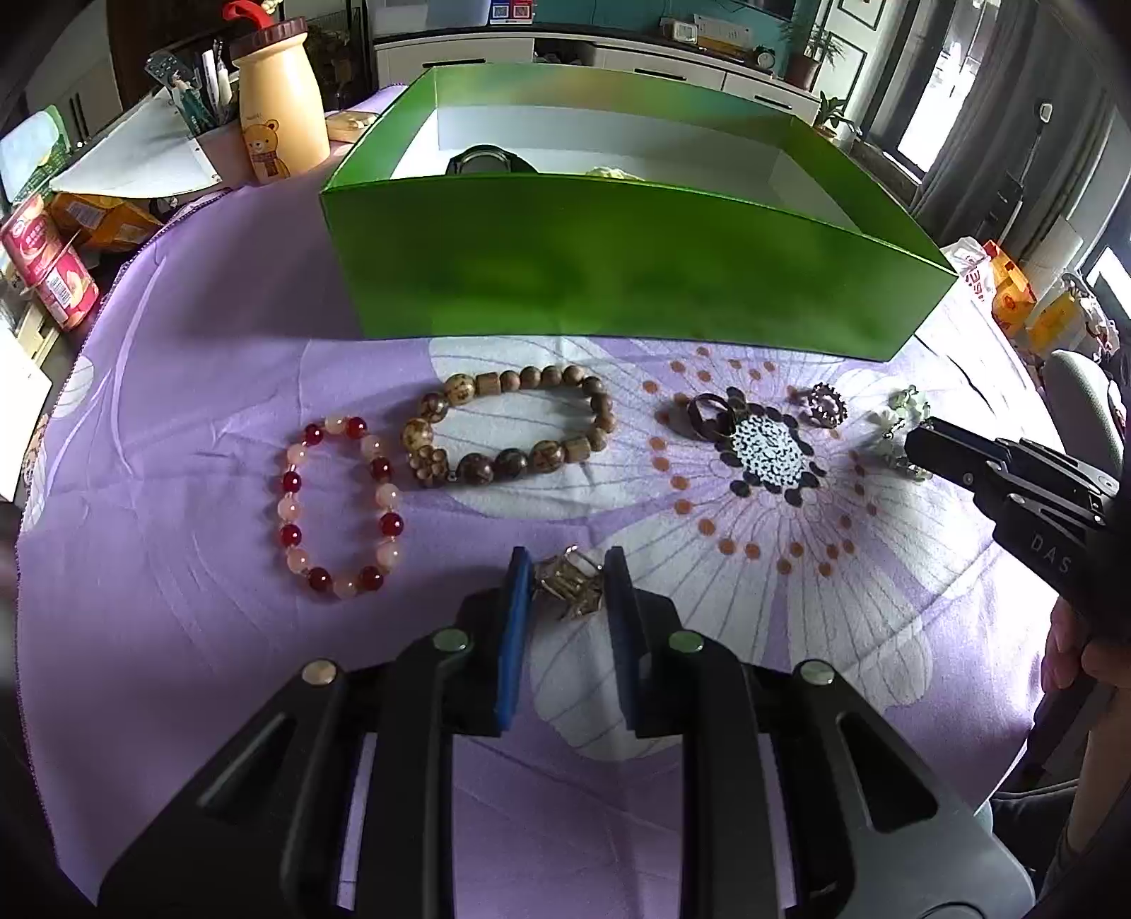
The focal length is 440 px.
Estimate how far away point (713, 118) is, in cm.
24.4
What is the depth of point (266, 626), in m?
0.108
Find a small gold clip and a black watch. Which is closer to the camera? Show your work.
Small gold clip: at (569, 583), depth ≈ 12.5 cm
Black watch: at (488, 162), depth ≈ 20.7 cm
Depths: 12.5 < 20.7
Closer to the camera: small gold clip
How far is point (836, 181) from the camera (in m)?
0.211
